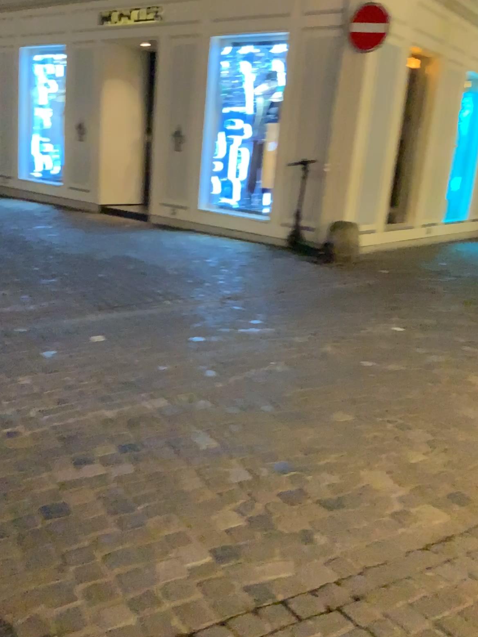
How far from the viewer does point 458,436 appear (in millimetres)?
3325

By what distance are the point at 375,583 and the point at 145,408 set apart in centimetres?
153

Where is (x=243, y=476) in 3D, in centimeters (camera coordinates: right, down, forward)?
(2, 66, 274)

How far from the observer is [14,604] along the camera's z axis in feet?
6.28

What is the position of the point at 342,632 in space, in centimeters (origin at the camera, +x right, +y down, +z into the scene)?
(30, 91, 191)

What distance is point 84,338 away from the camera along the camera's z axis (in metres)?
4.33

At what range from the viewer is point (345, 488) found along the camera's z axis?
271 cm

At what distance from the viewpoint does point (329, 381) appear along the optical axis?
3910mm

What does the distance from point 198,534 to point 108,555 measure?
1.07ft

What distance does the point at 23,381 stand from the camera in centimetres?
350

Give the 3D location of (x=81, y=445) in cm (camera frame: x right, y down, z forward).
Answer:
(-69, 56, 284)

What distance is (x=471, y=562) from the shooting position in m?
2.31

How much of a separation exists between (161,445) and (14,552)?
3.00ft

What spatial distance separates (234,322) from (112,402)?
1786 millimetres

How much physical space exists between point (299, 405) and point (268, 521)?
1.15 metres

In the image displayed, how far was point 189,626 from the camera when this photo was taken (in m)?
1.90

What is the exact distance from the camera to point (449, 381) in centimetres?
408
